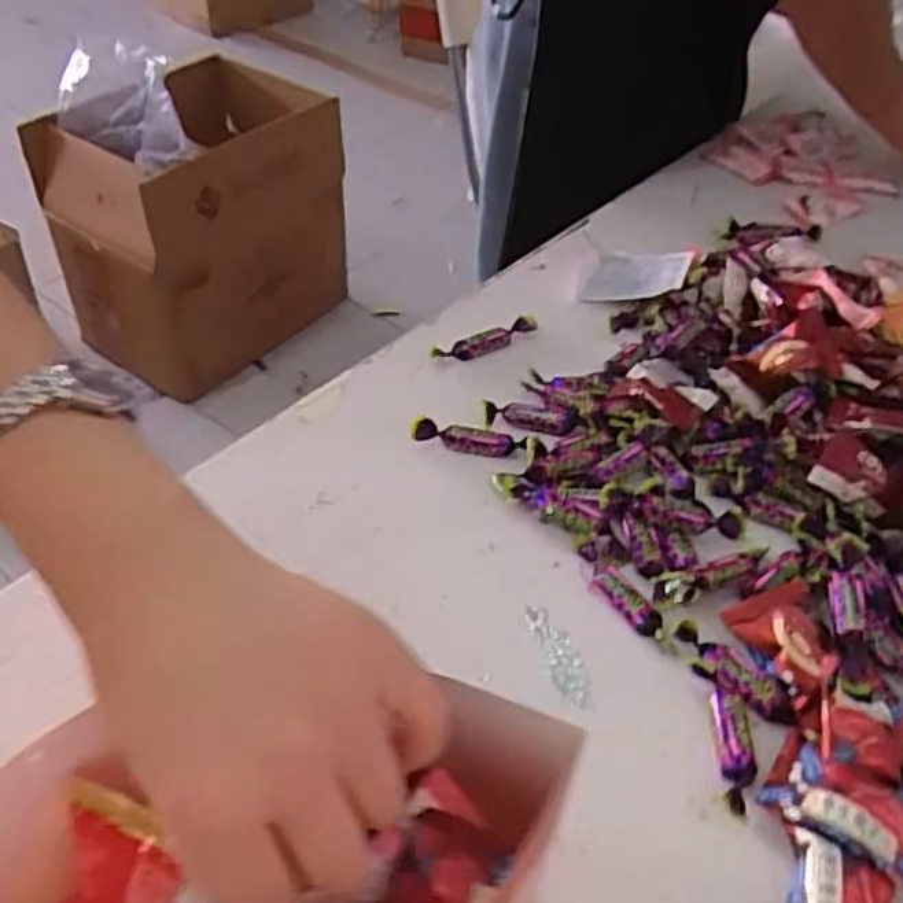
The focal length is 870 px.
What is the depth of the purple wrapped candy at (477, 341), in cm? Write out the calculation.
Opposite edges: (433, 357), (535, 320)
True size: about 8.2 cm
Size in the image = sqrt((535 - 433)^2 + (357 - 320)^2) = 109 px
Depth = focal length * true size / size in the image = 870 * 8.2 / 109 = 65.4 cm
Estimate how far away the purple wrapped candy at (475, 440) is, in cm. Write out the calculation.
Opposite edges: (412, 428), (524, 449)
True size: about 7.5 cm
Size in the image = sqrt((524 - 412)^2 + (449 - 428)^2) = 114 px
Depth = focal length * true size / size in the image = 870 * 7.5 / 114 = 57.2 cm
